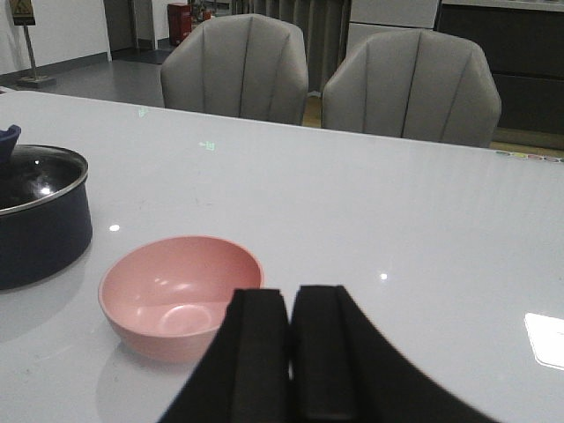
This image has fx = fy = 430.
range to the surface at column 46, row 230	42.2 cm
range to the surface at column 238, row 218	58.3 cm
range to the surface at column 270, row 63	135.8 cm
